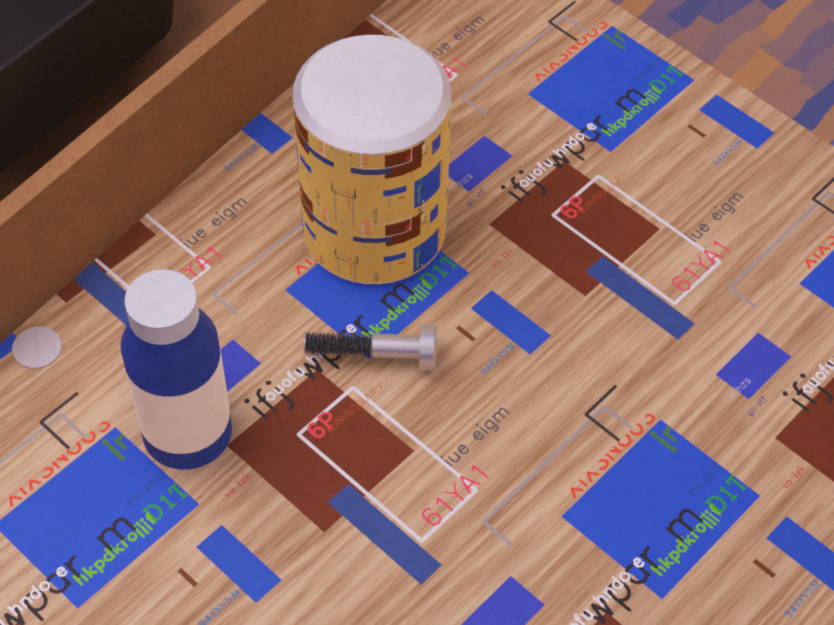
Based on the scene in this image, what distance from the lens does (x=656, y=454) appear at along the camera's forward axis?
2.591 ft

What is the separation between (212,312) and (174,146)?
0.091m

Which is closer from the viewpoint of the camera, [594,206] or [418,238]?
[418,238]

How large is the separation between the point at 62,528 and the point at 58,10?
0.971ft

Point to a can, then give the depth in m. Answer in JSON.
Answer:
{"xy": [373, 157], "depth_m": 0.758}

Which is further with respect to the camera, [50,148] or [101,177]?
[50,148]

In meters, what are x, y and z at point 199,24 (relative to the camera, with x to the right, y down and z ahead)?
(-0.123, -0.163, 0.942)

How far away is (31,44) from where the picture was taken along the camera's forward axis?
2.561ft

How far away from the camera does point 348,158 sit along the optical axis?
760 millimetres

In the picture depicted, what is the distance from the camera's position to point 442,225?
2.754 ft

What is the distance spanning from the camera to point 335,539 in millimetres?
763

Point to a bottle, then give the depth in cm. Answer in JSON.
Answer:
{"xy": [175, 372], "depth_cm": 71.7}

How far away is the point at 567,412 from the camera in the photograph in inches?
31.60

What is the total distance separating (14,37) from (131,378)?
242 millimetres

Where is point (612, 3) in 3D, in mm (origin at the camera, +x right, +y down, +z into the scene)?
(112, -178, 959)

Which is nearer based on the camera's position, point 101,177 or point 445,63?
point 101,177

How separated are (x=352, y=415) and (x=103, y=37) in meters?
0.230

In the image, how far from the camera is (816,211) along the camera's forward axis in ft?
2.868

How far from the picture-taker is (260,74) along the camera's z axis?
2.910 feet
